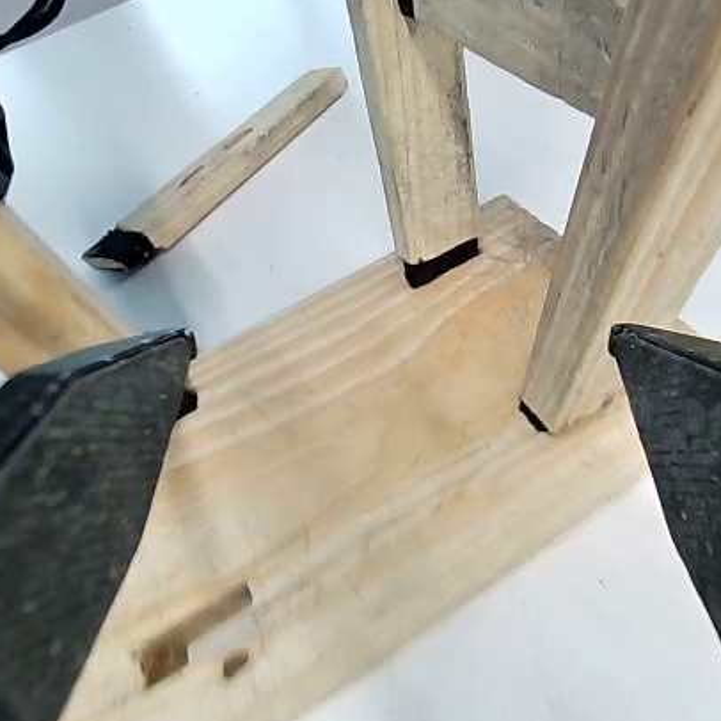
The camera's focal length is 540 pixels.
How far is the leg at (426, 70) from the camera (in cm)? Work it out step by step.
True span ≈ 3.6 cm
Opposite edges: (364, 82), (460, 65)
Apparent span = √((460 - 364)² + (82 - 65)²) = 97 px
Distance from the camera = focal length · true span / apparent span = 540 · 3.6 / 97 = 20.0 cm
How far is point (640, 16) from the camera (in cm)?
9.0
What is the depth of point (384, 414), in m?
0.224
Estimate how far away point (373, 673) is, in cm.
16.6
